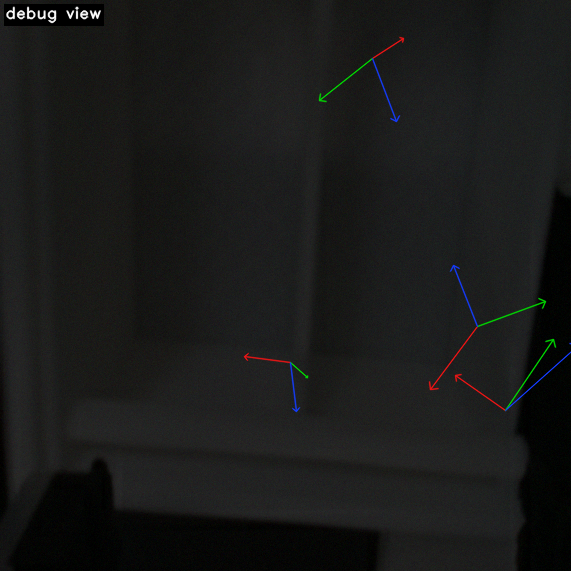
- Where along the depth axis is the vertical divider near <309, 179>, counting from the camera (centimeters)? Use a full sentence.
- Along the camera's viewing axis, the vertical divider near <309, 179> is 14.9 cm out.
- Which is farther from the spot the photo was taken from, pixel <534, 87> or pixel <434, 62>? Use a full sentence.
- From the camera's viewpoint, the farther of pixel <534, 87> and pixel <434, 62> is pixel <434, 62>.
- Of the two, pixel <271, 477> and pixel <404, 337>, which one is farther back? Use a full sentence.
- Comparing how far pixel <271, 477> and pixel <404, 337> are from the camera, the farther is pixel <404, 337>.
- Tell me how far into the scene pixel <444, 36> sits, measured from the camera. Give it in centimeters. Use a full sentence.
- In camera coordinates, pixel <444, 36> has a depth of 14.0 cm.
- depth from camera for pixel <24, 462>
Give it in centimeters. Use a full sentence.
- The distance between the lens and pixel <24, 462> is 10.2 cm.
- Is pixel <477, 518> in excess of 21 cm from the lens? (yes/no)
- No
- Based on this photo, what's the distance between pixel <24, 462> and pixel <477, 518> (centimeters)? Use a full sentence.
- The estimated distance from pixel <477, 518> to pixel <24, 462> is 11.9 cm.
